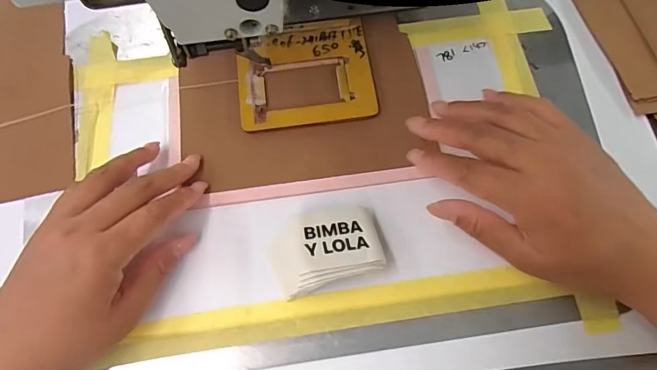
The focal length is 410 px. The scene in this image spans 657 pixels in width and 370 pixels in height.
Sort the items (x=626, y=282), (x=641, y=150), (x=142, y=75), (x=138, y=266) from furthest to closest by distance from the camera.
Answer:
(x=142, y=75) > (x=641, y=150) > (x=138, y=266) > (x=626, y=282)

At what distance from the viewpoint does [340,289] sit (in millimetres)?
272

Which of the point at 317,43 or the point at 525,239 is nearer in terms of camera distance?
the point at 525,239

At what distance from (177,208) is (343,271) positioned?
11.5 cm

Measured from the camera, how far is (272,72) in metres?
0.331

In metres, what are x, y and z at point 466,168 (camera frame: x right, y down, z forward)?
(0.083, -0.010, 0.245)

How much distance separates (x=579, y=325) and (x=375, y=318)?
129mm

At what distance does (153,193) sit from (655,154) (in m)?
0.359

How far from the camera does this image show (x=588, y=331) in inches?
10.13

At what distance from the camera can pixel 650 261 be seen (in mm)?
220

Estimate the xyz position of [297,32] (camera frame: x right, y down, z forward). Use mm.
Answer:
(-26, -126, 338)

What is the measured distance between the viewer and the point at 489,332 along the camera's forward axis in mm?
260

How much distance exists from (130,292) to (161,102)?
163 millimetres

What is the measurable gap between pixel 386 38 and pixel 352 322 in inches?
9.03

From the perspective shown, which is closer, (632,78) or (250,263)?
(250,263)

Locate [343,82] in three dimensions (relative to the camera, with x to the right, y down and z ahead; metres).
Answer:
(0.012, -0.082, 0.326)

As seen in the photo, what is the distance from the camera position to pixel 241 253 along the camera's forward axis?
0.920ft

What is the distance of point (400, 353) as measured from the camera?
0.265 metres

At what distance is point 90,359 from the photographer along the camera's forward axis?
0.808 ft

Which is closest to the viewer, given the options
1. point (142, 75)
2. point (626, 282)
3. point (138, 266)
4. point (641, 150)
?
point (626, 282)

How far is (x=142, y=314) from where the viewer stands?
0.258 metres

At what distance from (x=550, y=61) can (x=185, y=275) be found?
328mm

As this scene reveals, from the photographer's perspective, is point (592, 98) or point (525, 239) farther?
point (592, 98)
